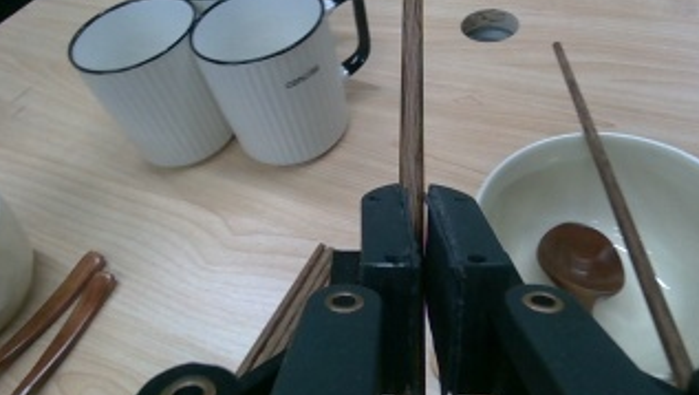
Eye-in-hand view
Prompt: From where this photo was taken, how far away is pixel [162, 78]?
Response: Approximately 304 millimeters.

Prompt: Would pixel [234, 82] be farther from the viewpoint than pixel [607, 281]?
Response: Yep.

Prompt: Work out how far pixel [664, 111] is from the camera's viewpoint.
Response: Approximately 319 millimeters.

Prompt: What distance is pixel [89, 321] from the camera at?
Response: Approximately 297 millimeters.

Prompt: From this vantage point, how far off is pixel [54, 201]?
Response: Approximately 372 millimeters.

